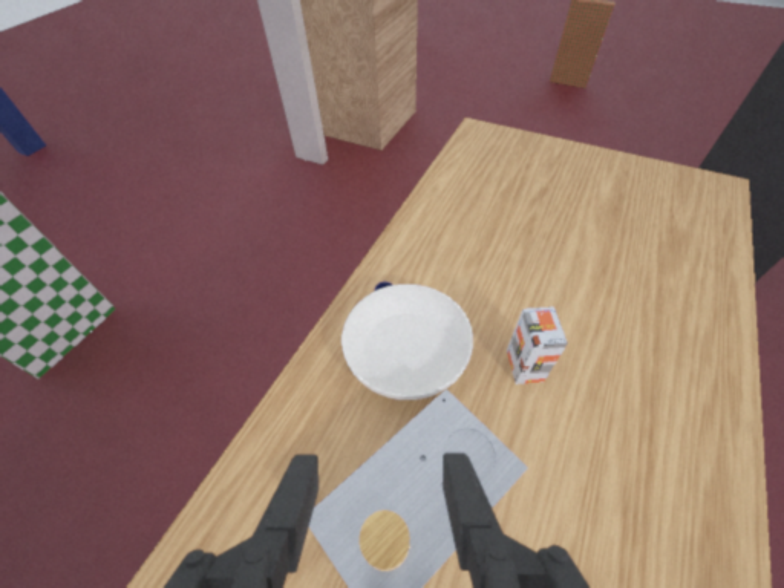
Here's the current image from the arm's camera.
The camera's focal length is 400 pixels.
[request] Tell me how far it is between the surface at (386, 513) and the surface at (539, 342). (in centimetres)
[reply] 23.4 centimetres
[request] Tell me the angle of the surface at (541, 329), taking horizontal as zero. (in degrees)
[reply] 0 deg
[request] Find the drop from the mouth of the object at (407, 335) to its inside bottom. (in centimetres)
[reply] 3.6 centimetres
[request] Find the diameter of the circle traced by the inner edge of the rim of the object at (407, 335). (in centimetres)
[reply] 16.3 centimetres
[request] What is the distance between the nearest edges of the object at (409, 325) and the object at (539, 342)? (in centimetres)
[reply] 5.2 centimetres
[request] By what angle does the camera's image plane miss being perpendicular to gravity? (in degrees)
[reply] 38 deg
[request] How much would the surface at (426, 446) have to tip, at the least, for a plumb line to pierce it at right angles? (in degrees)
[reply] 0 deg
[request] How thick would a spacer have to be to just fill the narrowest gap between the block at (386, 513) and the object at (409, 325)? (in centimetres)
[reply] 1.1 centimetres
